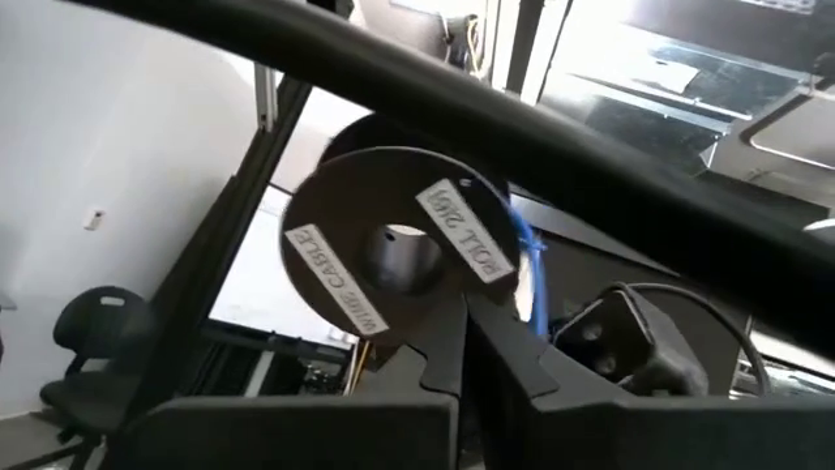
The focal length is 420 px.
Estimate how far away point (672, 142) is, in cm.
244.0
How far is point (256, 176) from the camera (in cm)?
56.5
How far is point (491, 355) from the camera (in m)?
0.074
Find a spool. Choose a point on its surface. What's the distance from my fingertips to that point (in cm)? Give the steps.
Where the fingertips would meet: at (466, 308), depth: about 10.9 cm
Spool: at (379, 265), depth: about 12.9 cm
Ahead = object depth - fingertip depth = 12.9 - 10.9 = 2.0 cm
Right of the fingertips: about -2.5 cm
Down from the fingertips: about -1.0 cm
Straight-line distance = sqrt(ahead^2 + right^2 + down^2) = sqrt(2.0^2 + (-2.5)^2 + (-1.0)^2) = 3.4 cm
